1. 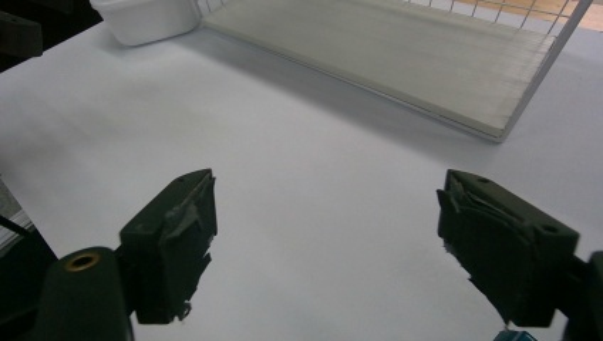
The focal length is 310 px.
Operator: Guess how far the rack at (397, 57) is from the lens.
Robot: The camera is 0.324m from the rack at (397, 57).
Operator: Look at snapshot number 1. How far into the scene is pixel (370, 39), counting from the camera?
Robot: Approximately 0.348m.
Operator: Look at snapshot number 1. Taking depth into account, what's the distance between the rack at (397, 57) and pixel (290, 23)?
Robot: The distance is about 0.148m.
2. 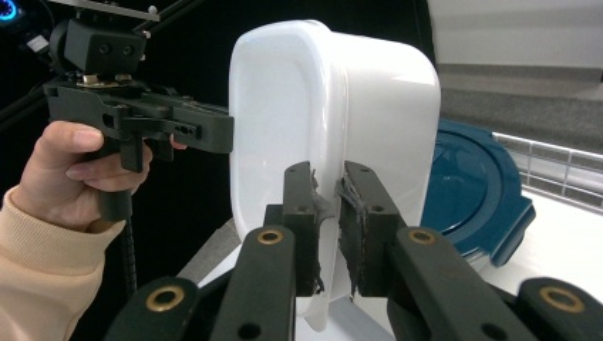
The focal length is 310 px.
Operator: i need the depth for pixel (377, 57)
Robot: About 0.151m from the camera.
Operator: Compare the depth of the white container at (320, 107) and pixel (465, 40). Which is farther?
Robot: Pixel (465, 40) is more distant.
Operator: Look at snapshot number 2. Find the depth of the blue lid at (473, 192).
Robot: Looks like 0.222m.
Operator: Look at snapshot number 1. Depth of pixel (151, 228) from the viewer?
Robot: About 0.066m.
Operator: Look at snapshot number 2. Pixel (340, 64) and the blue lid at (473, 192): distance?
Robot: Close to 0.157m.
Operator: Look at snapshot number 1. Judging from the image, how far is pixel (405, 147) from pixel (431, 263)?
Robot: Close to 0.104m.
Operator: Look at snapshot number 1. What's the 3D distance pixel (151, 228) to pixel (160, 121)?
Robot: The distance is about 0.297m.
